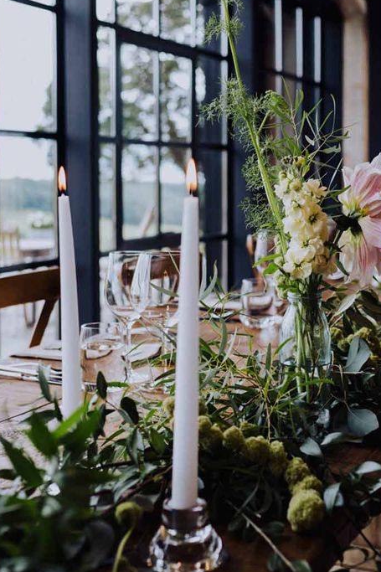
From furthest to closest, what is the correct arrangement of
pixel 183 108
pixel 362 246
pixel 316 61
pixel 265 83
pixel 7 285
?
pixel 316 61
pixel 265 83
pixel 183 108
pixel 7 285
pixel 362 246

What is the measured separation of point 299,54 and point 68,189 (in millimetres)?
2761

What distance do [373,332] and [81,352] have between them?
1.69 feet

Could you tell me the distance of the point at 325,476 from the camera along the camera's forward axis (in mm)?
961

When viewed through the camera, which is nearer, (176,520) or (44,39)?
(176,520)

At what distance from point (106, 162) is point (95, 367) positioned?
2584mm

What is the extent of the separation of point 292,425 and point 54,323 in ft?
8.01

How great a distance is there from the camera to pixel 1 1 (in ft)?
9.89

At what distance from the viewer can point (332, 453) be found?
109 cm

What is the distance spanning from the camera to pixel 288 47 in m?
5.43

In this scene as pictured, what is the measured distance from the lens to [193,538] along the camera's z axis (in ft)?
2.59

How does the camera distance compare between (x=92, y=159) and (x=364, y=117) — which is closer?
(x=92, y=159)

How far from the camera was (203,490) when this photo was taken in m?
0.91

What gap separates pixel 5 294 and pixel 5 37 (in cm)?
123

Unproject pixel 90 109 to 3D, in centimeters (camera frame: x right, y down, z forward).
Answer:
(-38, -66, 331)

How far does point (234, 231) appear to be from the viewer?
4.88 m

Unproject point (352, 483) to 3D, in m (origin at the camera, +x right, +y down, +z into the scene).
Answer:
(0.16, 0.20, 0.90)

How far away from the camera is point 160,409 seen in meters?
1.03

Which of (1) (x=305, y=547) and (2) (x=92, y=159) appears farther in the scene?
(2) (x=92, y=159)

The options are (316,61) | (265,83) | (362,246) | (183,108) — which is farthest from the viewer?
(316,61)

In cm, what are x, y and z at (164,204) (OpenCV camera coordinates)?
(-12, -38, 410)

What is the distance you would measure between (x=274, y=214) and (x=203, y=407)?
0.99 feet

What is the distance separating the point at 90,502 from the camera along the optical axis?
2.67 feet
